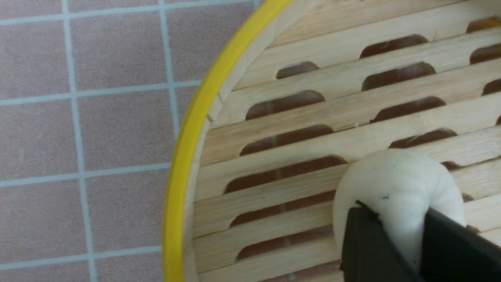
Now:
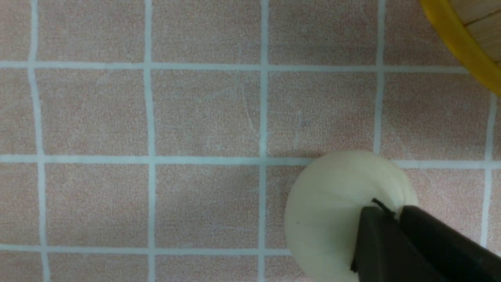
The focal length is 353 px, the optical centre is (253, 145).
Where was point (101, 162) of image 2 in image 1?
out of view
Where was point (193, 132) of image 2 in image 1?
out of view
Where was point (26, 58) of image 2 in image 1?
out of view
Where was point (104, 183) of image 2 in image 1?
out of view
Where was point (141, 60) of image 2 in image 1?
out of view
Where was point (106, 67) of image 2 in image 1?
out of view
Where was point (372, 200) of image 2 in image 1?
moved
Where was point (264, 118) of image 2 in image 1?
out of view
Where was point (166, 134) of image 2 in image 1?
out of view
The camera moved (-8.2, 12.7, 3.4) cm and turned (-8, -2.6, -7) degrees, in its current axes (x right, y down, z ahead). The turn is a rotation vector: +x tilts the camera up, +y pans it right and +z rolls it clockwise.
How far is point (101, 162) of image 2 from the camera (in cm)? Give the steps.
In image 1: out of view, so can't triangulate
Depth by eye ≈ 14.8 cm
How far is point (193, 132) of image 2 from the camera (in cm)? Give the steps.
In image 1: out of view, so can't triangulate
Depth by eye ≈ 14.7 cm
